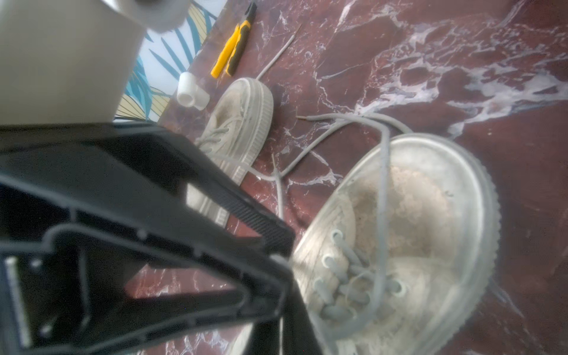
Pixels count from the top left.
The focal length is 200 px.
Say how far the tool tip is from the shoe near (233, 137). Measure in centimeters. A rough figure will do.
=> It's 19 cm.
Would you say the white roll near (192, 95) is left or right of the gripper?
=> Left, I think.
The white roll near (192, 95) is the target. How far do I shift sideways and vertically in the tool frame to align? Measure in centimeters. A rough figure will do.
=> It's 18 cm to the left and 4 cm up in the gripper's frame.
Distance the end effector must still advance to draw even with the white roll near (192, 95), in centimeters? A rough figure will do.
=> That'd be 36 cm.
